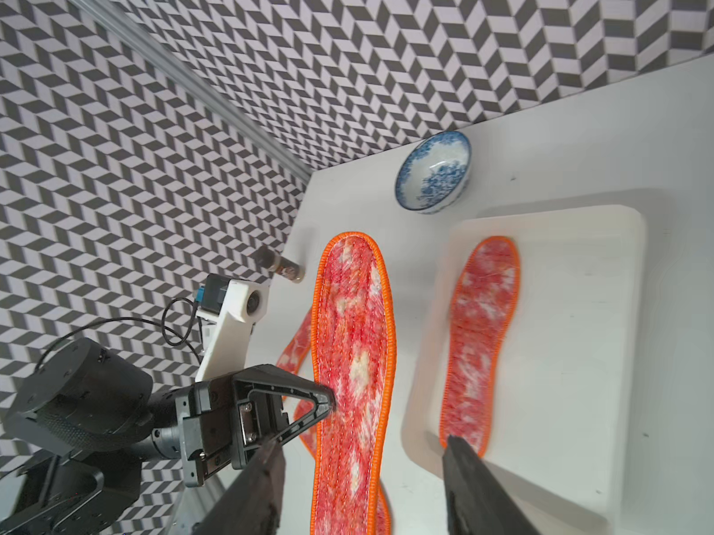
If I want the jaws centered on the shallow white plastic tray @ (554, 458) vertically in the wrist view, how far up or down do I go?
16.1 centimeters down
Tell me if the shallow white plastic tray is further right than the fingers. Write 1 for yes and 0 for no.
1
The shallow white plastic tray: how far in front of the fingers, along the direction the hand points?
10.9 centimeters
